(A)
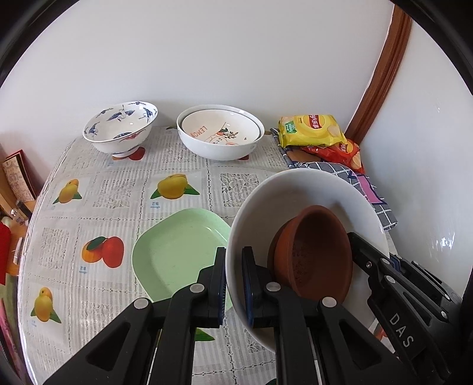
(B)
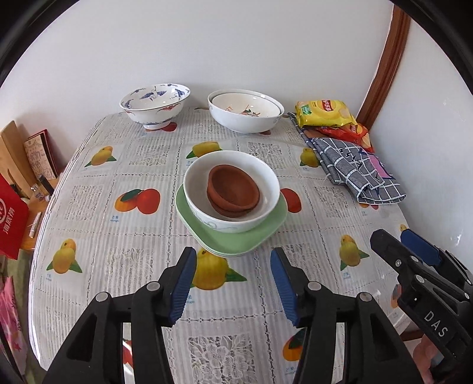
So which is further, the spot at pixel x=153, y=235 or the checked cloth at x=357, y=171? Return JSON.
{"result": "checked cloth at x=357, y=171"}
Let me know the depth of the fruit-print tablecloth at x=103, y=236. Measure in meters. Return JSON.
{"result_m": 0.229}
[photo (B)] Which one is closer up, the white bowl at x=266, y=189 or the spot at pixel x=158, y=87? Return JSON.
{"result": "white bowl at x=266, y=189"}
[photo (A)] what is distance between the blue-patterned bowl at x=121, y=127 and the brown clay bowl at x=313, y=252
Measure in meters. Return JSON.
{"result_m": 0.484}
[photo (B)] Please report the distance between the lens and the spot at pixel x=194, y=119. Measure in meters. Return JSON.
{"result_m": 0.445}
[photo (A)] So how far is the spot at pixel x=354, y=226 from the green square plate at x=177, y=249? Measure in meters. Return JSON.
{"result_m": 0.217}
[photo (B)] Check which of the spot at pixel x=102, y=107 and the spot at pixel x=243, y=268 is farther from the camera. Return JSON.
{"result": "spot at pixel x=102, y=107"}
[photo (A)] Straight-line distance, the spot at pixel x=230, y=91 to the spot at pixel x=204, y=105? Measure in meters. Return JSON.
{"result_m": 0.083}
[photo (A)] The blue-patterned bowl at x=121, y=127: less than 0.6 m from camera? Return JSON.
{"result": true}
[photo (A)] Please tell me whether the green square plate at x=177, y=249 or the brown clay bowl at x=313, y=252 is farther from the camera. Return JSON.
{"result": "green square plate"}
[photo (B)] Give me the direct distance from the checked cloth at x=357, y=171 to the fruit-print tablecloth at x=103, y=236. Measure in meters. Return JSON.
{"result_m": 0.490}
